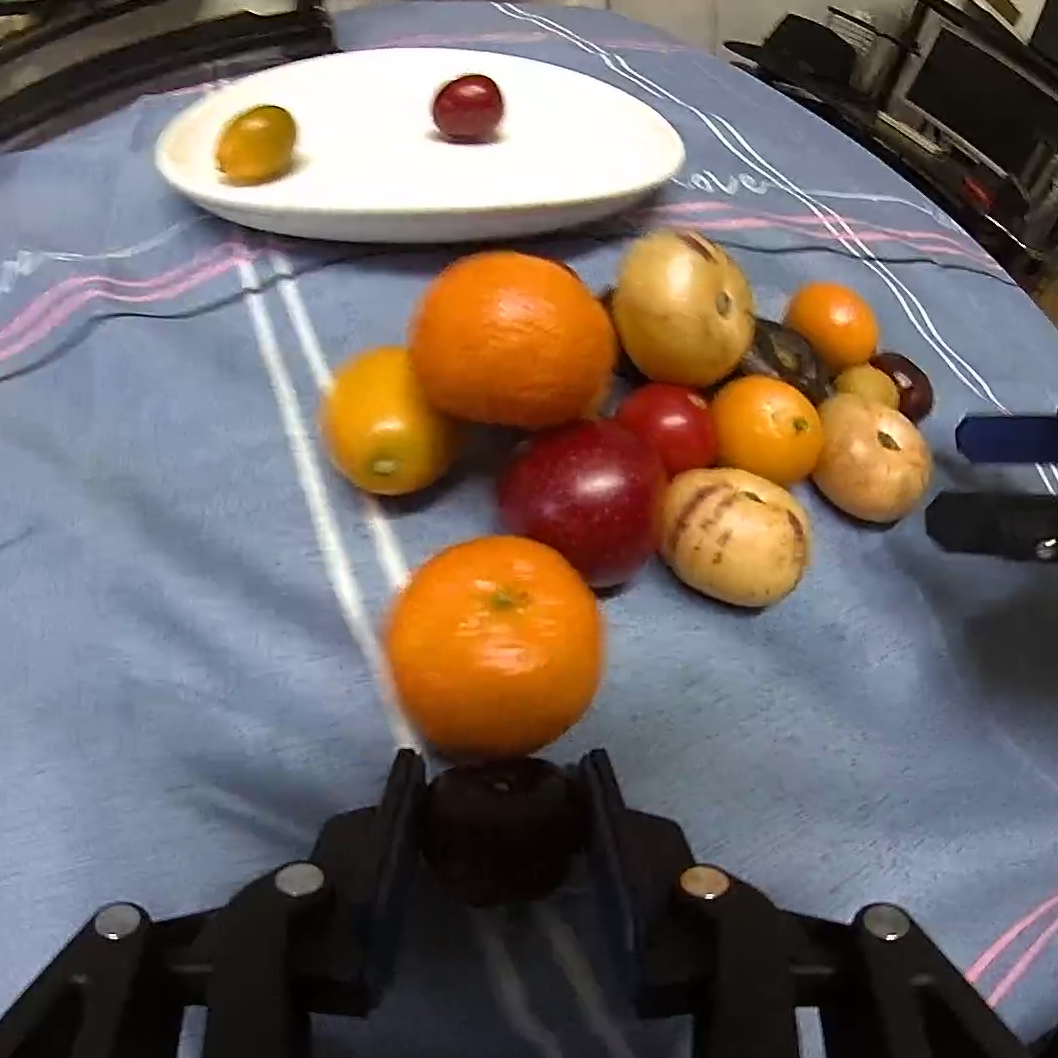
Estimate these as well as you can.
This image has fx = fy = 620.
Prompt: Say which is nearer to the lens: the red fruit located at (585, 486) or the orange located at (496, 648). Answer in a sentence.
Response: The orange is nearer the lens.

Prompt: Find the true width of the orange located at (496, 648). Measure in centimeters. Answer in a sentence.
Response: It's about 4.1 cm across.

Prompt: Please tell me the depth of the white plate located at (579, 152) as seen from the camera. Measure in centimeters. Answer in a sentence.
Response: The white plate located at (579, 152) sits about 26.1 cm away.

